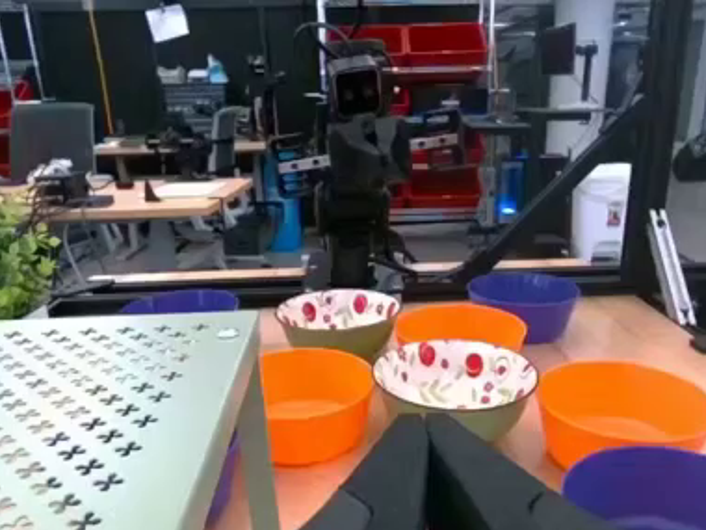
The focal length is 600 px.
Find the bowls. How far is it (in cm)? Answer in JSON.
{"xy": [457, 374], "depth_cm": 48.3}
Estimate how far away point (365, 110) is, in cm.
57.2
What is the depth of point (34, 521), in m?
0.141
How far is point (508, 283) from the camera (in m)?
0.700
